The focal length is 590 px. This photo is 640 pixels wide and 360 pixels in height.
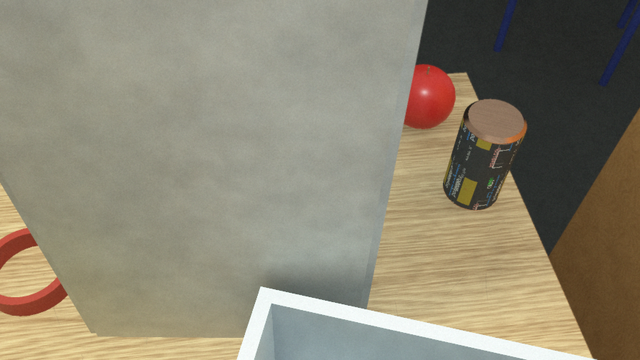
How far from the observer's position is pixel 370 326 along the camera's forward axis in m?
0.471

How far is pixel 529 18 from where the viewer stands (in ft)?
7.555

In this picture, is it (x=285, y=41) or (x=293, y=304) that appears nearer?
(x=285, y=41)

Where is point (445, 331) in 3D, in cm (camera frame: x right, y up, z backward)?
(9.9, -11.9, -46.8)

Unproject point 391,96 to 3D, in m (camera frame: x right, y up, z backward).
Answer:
(0.041, 0.048, -0.340)

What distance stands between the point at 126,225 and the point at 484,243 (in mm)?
402

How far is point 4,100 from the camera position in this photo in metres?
0.341

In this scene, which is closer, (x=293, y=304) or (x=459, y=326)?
(x=293, y=304)

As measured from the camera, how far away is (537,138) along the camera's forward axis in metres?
1.891

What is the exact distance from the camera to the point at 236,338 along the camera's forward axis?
586 millimetres

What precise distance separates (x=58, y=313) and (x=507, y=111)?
0.506m

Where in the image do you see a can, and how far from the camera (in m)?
(483,153), 0.619 m

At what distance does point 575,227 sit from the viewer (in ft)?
3.989

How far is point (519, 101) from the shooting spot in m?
1.998

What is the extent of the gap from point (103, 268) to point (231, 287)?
10.5 cm

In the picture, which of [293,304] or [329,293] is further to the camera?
[329,293]

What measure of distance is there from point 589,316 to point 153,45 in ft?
3.722

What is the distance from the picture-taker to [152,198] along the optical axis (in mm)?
412
